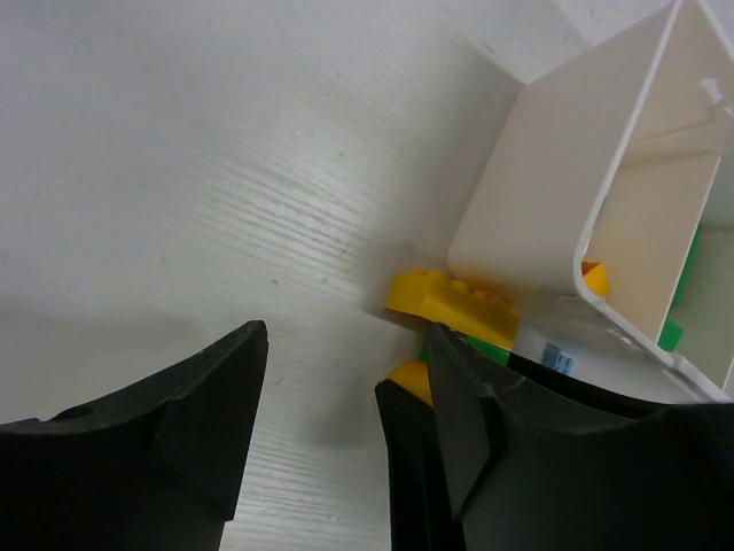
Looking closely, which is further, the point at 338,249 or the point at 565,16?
the point at 565,16

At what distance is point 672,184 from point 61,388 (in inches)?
12.83

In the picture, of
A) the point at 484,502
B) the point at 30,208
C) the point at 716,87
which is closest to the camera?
the point at 484,502

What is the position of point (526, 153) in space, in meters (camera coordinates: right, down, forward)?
(0.078, -0.064, 0.222)

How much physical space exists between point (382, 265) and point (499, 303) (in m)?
0.064

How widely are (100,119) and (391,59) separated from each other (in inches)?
5.30

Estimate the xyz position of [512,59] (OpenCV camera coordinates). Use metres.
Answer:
(0.083, -0.130, 0.259)

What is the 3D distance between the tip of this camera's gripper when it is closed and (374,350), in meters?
0.083

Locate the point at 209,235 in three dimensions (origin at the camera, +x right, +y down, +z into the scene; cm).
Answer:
(-6.7, -1.9, 18.8)

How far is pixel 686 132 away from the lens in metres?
0.248

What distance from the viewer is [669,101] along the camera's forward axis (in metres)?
0.235

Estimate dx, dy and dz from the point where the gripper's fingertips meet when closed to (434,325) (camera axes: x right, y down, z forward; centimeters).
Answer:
(2.6, -0.3, -1.1)

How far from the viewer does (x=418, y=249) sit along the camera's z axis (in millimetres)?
238

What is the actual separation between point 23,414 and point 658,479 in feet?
0.647

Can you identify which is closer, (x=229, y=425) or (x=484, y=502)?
(x=484, y=502)

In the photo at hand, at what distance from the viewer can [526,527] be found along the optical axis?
0.067 metres

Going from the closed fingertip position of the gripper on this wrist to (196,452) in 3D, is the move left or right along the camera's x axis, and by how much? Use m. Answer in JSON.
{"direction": "left", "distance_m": 0.028}

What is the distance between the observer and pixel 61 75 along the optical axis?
159 millimetres

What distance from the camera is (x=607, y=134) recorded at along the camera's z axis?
17.6cm

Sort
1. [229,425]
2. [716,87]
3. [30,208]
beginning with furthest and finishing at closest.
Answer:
[716,87]
[30,208]
[229,425]

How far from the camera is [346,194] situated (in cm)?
21.6

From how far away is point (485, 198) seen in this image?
23.6 cm

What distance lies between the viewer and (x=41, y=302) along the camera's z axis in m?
0.162

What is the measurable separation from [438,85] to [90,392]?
8.50 inches

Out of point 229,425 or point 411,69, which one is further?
point 411,69

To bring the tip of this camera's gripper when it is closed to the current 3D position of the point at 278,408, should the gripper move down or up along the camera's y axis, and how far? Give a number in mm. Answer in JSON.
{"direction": "down", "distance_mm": 42}
